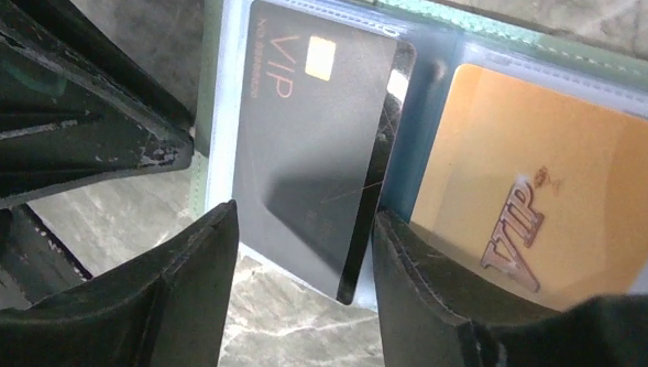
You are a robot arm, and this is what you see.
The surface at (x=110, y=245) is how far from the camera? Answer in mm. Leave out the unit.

252

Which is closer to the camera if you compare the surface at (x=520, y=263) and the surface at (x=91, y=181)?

surface at (x=520, y=263)

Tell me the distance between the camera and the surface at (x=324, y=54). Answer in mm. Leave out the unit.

132

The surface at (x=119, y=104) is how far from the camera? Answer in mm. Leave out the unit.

142

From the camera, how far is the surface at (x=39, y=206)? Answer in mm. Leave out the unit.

277

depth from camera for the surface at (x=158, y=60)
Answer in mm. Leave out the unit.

182

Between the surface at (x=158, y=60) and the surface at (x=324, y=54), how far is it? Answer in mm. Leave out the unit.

82

